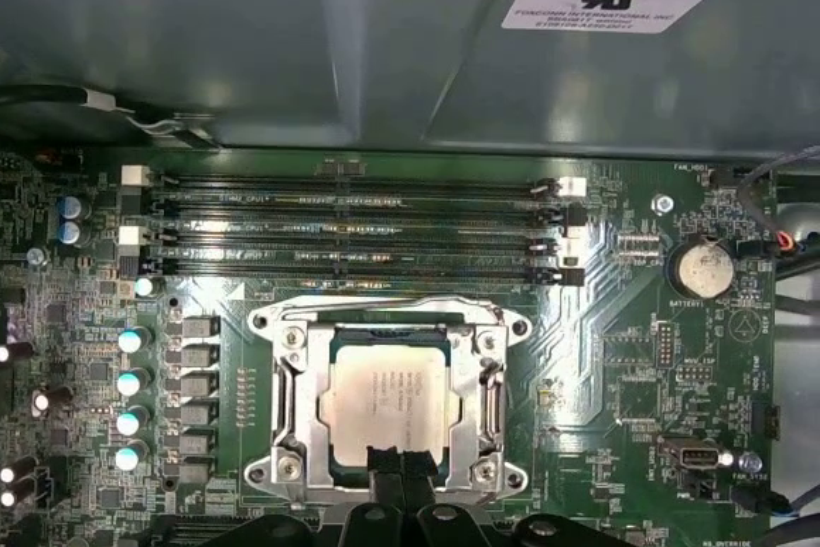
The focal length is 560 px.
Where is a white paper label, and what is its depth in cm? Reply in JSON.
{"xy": [545, 6], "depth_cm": 9.6}
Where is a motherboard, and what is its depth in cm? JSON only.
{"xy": [127, 279], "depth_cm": 20.5}
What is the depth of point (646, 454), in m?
0.208
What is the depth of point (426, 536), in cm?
10.6
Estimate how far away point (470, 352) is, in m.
0.201
